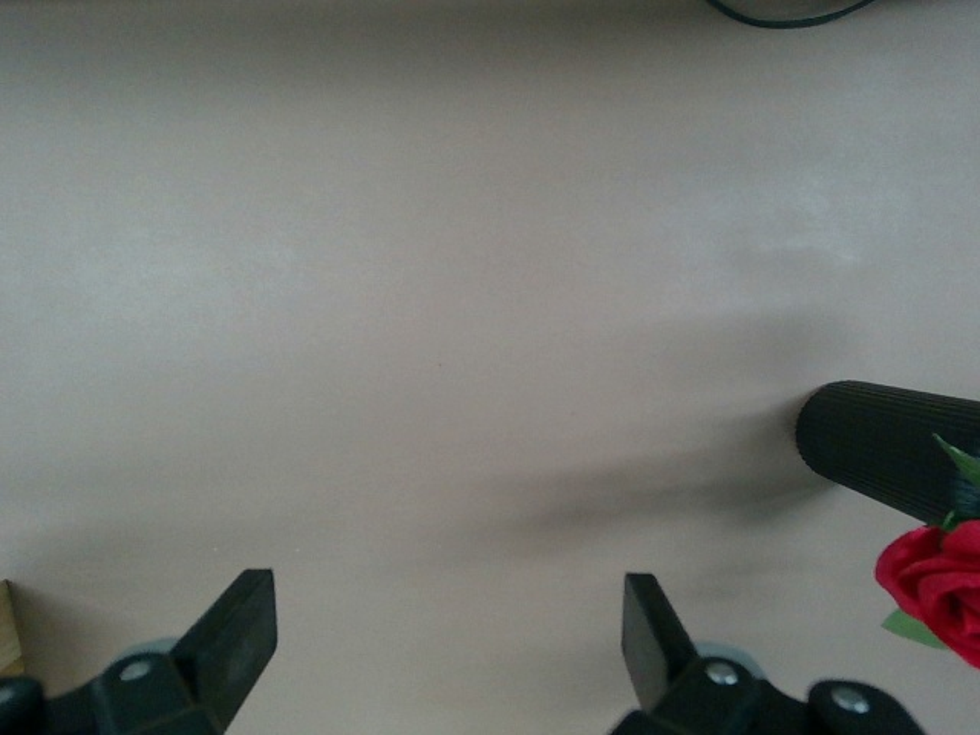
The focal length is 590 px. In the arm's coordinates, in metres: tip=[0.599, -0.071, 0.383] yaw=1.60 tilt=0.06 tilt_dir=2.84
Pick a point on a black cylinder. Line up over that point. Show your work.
Black cylinder: pixel (887, 450)
Going straight down, the gripper lands at: (469, 411)
Error right in the picture ≈ 0.309 m
Error up in the picture ≈ -0.018 m
Picture right, in the arm's axes = (cos(yaw), sin(yaw)) = (cos(1.60), sin(1.60)) = (-0.029, 1.000)
Picture up, in the arm's axes = (-sin(yaw), cos(yaw)) = (-1.000, -0.029)
Move = error right × picture right + error up × picture up = 0.309 × (-0.029, 1.000) + (-0.018) × (-1.000, -0.029) = (0.009, 0.310) m
Target = tip + move = (0.599, -0.071) + (0.009, 0.310) = (0.608, 0.239) m
Distance to move = √(0.009² + 0.310²) = 0.310 m
Already lined up (within 0.02 m)? 0.310 ≥ 0.02, so no
